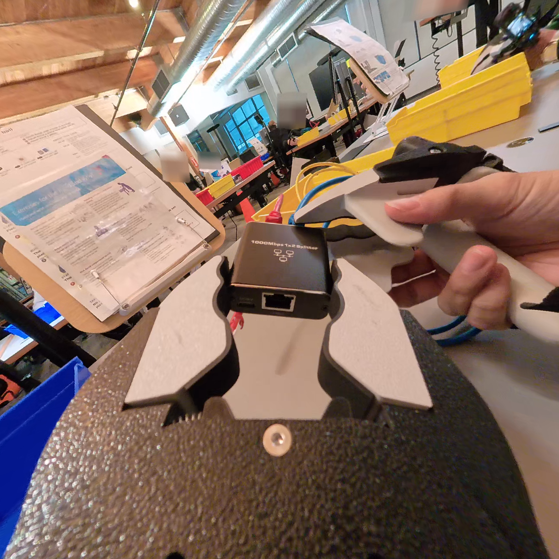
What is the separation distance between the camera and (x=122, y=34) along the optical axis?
3581mm

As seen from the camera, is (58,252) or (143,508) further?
(58,252)

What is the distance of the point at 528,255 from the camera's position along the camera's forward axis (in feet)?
0.44

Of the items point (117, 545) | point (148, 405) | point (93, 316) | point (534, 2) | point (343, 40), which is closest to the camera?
point (117, 545)

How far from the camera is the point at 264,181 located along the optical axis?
2.37 m

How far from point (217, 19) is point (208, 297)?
16.510ft

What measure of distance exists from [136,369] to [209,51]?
5.68 meters

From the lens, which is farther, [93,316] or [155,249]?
[155,249]

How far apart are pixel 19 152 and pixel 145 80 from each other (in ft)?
21.12

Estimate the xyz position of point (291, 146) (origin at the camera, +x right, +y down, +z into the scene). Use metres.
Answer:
(0.190, -2.036, 3.593)

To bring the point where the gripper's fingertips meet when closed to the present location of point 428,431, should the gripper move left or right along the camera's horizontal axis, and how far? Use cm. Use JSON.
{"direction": "right", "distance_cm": 3.5}

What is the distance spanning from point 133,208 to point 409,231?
53.6 centimetres

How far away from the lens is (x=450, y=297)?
14.3cm

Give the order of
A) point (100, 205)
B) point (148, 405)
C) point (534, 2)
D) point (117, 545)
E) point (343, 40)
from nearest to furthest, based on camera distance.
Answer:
point (117, 545) < point (148, 405) < point (100, 205) < point (343, 40) < point (534, 2)

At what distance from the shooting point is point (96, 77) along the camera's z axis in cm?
431.4

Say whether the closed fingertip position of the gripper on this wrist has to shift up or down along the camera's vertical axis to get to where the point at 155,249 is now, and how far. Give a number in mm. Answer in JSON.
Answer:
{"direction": "up", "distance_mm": 52}

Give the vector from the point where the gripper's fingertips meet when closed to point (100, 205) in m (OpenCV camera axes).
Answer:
(-0.357, -0.137, 0.326)

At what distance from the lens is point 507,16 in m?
0.69

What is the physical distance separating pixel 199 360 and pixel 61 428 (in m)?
0.03

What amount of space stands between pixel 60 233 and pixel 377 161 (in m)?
0.61

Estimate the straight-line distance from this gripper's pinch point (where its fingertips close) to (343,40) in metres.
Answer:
1.35

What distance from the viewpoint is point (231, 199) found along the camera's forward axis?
2.24 m

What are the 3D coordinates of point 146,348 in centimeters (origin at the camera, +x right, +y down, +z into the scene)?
(-4.2, 2.2, 7.3)

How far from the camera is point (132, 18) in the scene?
11.984 ft

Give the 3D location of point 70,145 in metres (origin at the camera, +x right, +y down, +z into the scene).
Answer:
(-0.441, -0.282, 0.494)

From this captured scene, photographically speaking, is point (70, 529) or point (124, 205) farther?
point (124, 205)

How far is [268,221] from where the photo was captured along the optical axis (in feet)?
0.56
